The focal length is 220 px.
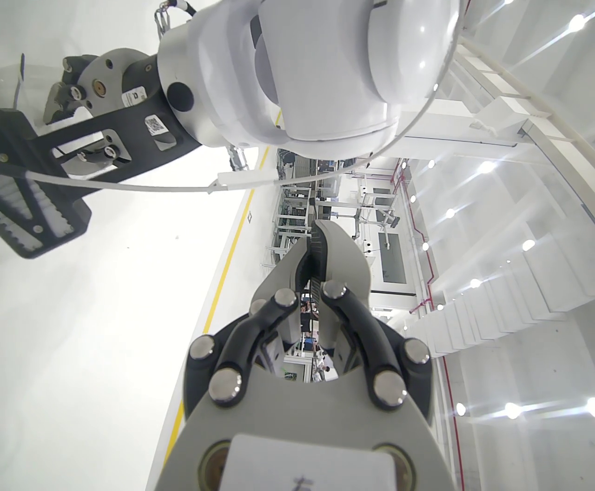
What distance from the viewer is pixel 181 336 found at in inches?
17.03

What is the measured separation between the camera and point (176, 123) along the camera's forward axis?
0.467 feet

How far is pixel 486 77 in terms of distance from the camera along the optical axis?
394.8cm

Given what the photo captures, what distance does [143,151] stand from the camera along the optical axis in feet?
0.468

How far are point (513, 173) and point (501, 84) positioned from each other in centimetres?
164.6

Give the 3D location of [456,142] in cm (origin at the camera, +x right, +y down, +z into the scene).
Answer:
(296.6, -183.4, 427.0)

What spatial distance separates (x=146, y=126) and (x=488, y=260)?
5240 millimetres

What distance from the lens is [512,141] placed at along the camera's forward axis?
11.620 feet

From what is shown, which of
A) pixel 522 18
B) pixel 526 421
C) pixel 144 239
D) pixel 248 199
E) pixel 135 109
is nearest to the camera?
pixel 135 109

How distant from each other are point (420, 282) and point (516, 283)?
3120mm

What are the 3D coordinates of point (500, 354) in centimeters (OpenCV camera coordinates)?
(353.3, 213.1, 384.1)

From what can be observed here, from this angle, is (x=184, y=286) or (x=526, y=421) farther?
(x=526, y=421)

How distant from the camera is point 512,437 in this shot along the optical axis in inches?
130.21

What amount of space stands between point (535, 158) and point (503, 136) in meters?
0.677

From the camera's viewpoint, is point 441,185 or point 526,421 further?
point 441,185

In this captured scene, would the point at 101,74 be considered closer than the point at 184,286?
Yes

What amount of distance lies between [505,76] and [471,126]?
1486mm

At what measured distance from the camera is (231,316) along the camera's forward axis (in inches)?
98.33

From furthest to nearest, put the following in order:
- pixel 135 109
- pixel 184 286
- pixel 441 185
pixel 441 185
pixel 184 286
pixel 135 109

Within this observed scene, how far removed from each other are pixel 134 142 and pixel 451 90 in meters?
7.046

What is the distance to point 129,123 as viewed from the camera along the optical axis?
0.130 metres

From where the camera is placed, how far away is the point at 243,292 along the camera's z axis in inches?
111.83

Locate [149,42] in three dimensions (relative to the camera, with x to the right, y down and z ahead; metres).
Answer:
(-0.218, -0.272, 0.282)
